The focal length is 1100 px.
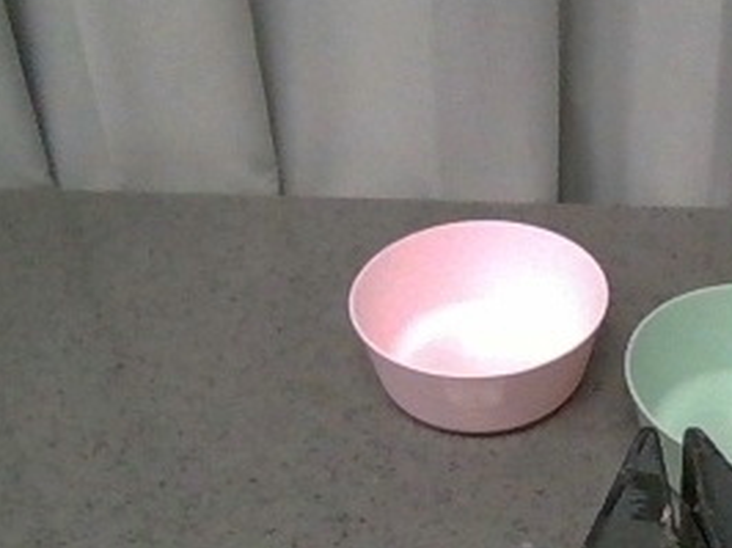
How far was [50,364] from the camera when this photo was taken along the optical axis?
577mm

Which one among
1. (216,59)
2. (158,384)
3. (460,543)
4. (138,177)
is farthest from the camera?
(138,177)

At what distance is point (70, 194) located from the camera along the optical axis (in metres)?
0.718

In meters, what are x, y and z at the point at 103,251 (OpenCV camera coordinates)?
(-0.147, -0.013, 0.660)

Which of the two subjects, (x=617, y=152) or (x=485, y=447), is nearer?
(x=485, y=447)

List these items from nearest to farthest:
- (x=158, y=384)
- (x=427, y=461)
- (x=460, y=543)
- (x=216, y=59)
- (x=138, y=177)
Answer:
(x=460, y=543)
(x=427, y=461)
(x=158, y=384)
(x=216, y=59)
(x=138, y=177)

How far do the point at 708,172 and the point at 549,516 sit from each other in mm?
268

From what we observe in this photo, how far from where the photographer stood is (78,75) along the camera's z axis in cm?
67.5

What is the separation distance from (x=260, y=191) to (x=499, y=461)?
28.2cm

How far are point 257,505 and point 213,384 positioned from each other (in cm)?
8.7

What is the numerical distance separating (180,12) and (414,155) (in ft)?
0.507

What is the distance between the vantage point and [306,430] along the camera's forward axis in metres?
0.513

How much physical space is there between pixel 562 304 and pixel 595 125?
0.159 meters

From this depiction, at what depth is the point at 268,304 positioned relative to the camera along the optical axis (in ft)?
1.966

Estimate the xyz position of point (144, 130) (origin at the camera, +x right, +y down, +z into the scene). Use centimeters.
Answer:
(-12.9, -8.6, 67.6)

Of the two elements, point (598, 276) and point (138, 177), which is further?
point (138, 177)

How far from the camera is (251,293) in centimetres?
61.1

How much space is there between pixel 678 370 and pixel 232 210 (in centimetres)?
30.6

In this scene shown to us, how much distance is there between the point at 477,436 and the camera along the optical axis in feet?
1.631

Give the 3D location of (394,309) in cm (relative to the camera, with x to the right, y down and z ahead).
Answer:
(1.5, 1.7, 54.6)

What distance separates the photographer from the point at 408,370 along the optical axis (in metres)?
0.472

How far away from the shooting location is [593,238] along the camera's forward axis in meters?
0.624

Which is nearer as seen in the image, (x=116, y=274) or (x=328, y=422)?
(x=328, y=422)
